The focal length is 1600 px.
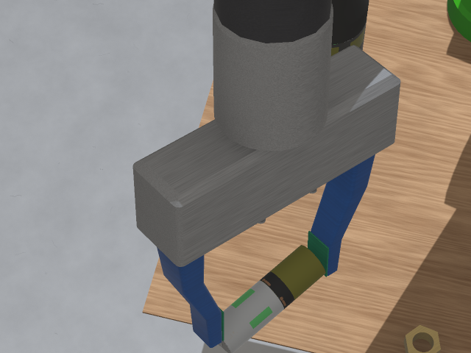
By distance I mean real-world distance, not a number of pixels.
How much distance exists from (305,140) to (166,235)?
3.18 inches

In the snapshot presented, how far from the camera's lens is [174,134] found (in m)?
2.419

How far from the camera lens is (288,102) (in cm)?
74.0

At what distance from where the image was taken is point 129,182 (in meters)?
2.380

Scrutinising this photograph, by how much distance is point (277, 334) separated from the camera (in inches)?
49.75

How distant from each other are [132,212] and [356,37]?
1132 millimetres

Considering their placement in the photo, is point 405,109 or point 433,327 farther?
point 405,109

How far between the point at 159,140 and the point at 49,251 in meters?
0.244

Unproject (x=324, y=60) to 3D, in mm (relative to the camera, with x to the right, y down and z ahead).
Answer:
(41, -54, 739)

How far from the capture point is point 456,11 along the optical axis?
4.523ft

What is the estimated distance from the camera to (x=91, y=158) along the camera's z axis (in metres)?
2.399

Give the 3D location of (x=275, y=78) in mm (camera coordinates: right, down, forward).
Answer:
(18, -45, 728)

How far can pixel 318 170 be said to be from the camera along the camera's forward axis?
0.803 metres

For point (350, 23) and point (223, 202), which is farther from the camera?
point (350, 23)

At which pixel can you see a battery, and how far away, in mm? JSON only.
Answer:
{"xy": [270, 297], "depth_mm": 871}

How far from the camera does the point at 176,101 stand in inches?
96.34

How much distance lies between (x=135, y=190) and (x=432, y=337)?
20.87 inches

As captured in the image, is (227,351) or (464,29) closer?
(227,351)
